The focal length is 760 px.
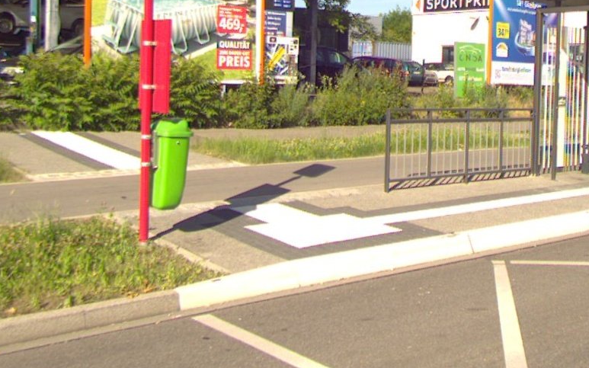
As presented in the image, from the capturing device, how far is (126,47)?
572 inches

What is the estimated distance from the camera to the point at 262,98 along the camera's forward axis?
15.5 metres

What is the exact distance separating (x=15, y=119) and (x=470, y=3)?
37267mm

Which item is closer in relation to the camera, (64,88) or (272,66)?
(64,88)

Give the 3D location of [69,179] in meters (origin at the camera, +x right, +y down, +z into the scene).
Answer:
(-2.62, -0.07, 9.24)

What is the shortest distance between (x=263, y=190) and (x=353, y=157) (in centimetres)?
323

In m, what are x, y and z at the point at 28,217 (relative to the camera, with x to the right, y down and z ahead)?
(-2.29, 0.26, 6.90)

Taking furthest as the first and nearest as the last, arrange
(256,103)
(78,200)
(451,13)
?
(451,13) → (256,103) → (78,200)

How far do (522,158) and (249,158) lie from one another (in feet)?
14.7

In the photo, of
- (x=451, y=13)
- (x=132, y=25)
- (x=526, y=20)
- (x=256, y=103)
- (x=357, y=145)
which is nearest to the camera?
(x=357, y=145)

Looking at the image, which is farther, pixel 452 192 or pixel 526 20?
pixel 526 20

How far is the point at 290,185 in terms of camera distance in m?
9.21

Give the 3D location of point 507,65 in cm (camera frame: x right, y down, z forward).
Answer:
(624, -328, 2148)

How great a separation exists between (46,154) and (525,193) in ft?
21.6

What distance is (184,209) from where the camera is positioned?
7.74 m

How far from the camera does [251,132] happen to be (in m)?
14.5

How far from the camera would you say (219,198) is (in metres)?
8.32

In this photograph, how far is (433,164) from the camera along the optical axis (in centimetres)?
1130

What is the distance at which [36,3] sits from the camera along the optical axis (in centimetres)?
2212

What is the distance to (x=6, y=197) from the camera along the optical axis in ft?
26.5

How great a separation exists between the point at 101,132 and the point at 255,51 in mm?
4102

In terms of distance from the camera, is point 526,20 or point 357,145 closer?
point 357,145

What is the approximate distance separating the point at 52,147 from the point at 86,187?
130 inches
